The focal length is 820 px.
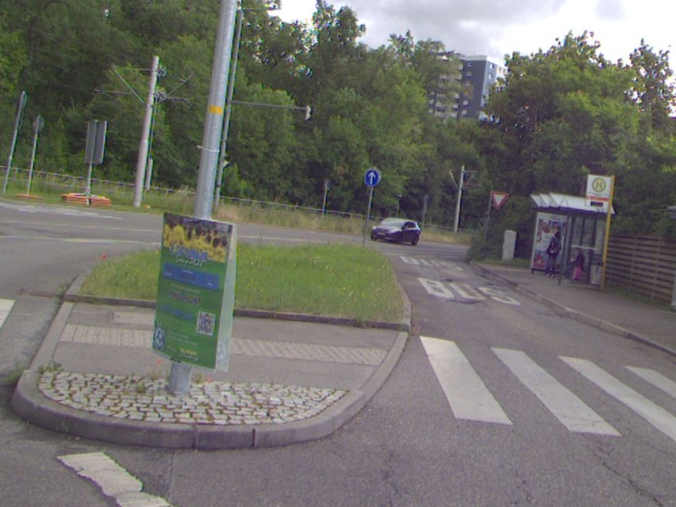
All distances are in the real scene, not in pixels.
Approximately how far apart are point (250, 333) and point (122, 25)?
243 feet

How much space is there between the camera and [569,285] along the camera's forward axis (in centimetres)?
2531

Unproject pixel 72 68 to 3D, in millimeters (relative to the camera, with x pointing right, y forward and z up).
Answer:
(-23194, 79692, 16083)

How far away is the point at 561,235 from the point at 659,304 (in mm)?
8537

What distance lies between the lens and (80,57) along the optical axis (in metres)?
75.2

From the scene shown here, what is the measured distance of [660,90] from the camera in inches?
2042

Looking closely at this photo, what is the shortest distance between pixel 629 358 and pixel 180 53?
201 ft

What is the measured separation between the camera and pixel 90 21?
227ft

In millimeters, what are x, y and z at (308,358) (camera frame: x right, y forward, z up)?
(-259, 8582, -1021)

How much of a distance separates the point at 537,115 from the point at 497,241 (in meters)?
7.23

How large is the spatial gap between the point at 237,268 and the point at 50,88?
77.9m

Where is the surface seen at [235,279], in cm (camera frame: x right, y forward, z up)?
(-67, 593, -17)

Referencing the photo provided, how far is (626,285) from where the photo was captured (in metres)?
24.3

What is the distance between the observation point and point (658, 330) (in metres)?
15.2

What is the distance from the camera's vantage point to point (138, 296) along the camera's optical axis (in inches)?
429

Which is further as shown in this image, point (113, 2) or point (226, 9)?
point (113, 2)

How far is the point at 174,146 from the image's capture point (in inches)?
2668

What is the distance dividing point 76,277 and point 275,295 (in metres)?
3.04

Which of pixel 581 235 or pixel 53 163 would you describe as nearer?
pixel 581 235

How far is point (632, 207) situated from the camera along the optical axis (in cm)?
2655

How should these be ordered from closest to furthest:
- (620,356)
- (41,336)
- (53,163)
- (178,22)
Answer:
(41,336)
(620,356)
(53,163)
(178,22)

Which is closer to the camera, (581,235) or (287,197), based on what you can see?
(581,235)

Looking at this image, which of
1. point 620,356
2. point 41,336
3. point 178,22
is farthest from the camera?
point 178,22
